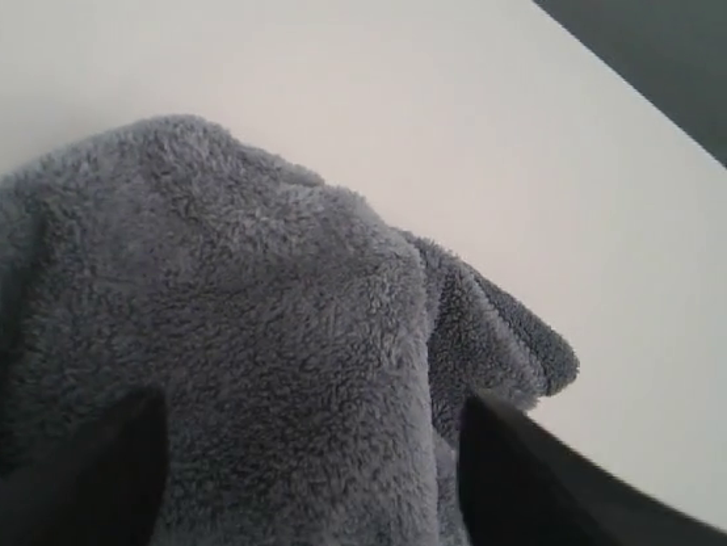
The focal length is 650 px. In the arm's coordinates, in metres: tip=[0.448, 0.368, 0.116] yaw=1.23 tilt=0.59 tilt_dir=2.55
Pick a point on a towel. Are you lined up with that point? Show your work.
Towel: at (314, 340)
Spot straight below the gripper: (286, 461)
Gap right in the picture ~ 0.006 m
Gap up in the picture ~ 0.029 m
Picture right, in the arm's axes = (cos(yaw), sin(yaw)) = (cos(1.23), sin(1.23)) = (0.334, 0.942)
Picture up, in the arm's axes = (-sin(yaw), cos(yaw)) = (-0.942, 0.334)
Move = gap right * picture right + gap up * picture up = 0.006 * (0.334, 0.942) + 0.029 * (-0.942, 0.334) = (-0.025, 0.015) m
Goal = tip + move = (0.448, 0.368) + (-0.025, 0.015) = (0.423, 0.383) m
Length of the move = sqrt((-0.025)**2 + 0.015**2) = 0.029 m
Lined up (within 0.02 m)? 0.029 >= 0.02, so no
